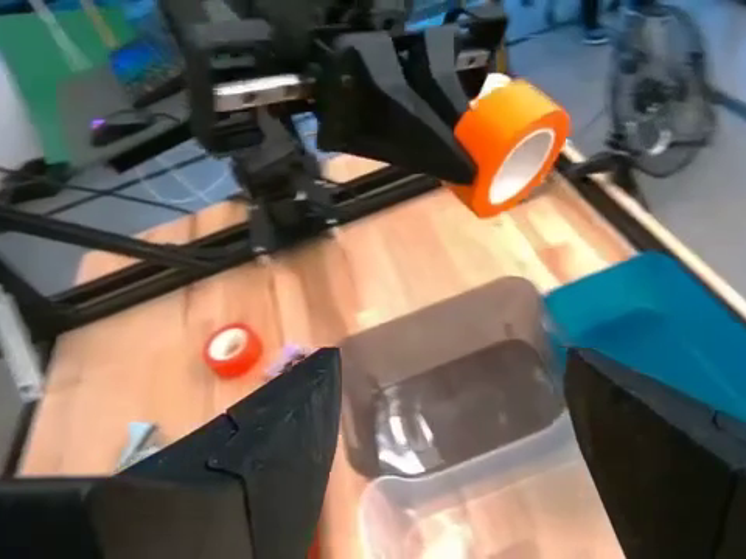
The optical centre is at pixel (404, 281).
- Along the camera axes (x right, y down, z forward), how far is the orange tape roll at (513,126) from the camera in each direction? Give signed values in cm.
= (4.1, -6.2, 20.5)
